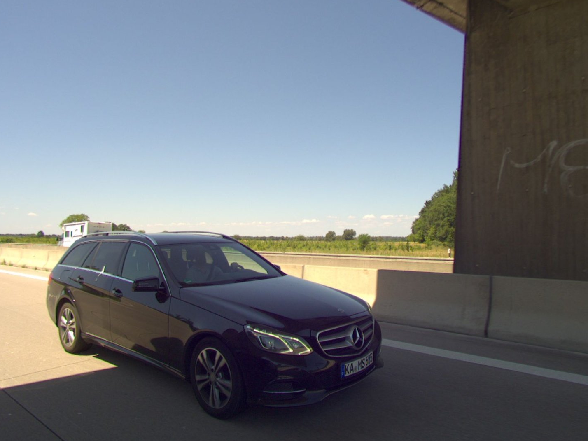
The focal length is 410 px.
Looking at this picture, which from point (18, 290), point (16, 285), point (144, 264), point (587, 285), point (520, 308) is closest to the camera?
point (587, 285)

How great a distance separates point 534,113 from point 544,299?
2.78 meters

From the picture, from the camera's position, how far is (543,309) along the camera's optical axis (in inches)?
217

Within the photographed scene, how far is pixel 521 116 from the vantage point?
21.3ft

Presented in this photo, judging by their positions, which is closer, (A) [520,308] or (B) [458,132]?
(A) [520,308]

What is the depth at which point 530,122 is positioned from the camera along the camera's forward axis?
644 centimetres

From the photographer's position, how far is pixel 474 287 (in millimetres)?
6112

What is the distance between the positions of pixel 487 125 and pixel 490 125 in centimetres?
5

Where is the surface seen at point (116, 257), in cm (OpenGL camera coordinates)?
(-297, -60, -680)

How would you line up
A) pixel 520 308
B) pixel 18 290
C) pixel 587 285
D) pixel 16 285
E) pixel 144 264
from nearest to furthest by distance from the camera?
pixel 587 285 < pixel 520 308 < pixel 144 264 < pixel 18 290 < pixel 16 285

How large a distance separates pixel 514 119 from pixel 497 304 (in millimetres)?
2857

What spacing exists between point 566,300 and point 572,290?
136 mm

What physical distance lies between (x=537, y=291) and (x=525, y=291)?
5.6 inches

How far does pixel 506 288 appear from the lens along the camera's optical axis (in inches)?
230

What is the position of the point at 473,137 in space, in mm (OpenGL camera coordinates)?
(2991, 1333, -6943)

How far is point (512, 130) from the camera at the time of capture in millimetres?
6620

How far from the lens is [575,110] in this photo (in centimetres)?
605

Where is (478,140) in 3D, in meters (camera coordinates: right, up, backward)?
(3.05, 1.29, -6.92)

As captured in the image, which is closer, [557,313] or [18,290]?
[557,313]

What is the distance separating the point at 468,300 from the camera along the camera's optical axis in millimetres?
6154

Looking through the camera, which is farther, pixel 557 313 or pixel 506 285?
pixel 506 285

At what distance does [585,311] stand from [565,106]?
2.88 metres

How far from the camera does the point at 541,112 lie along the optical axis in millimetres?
6347
